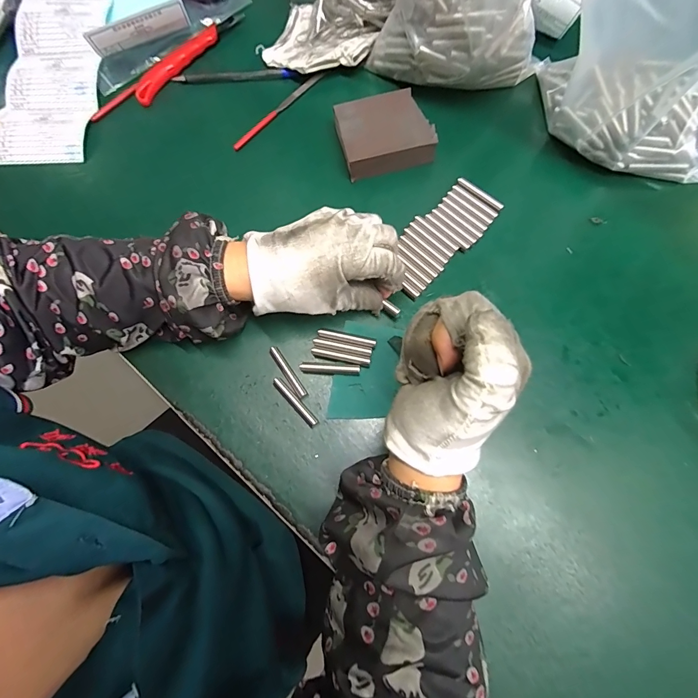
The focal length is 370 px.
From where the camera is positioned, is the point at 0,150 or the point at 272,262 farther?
the point at 0,150

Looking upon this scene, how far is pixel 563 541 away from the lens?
253mm

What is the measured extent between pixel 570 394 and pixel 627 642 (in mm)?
160

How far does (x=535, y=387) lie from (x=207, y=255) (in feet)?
0.85

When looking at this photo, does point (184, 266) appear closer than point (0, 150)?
Yes

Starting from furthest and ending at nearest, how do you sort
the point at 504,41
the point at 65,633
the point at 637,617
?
1. the point at 504,41
2. the point at 637,617
3. the point at 65,633

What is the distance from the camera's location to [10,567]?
0.16 metres

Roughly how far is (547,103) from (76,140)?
47.3cm

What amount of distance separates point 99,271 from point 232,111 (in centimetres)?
25.6

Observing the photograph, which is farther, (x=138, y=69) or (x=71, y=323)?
(x=138, y=69)

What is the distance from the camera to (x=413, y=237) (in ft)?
1.06

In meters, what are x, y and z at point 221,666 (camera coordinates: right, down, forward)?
(-0.071, 0.177, 0.206)

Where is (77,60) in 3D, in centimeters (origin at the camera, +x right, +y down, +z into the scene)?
(-29.9, -31.8, 40.5)

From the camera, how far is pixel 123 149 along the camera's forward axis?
39.0cm

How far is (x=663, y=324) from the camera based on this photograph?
0.29 meters

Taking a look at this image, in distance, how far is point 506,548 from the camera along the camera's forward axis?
0.25m

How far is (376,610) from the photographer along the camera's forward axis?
0.639 feet

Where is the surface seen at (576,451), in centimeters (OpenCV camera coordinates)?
(16.6, 7.5, 26.9)

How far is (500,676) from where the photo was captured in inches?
9.22

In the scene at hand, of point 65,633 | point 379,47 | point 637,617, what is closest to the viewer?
point 65,633

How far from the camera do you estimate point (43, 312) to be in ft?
0.83

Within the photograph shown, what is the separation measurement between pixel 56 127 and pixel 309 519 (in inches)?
18.41

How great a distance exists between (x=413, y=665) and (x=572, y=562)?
0.14 meters
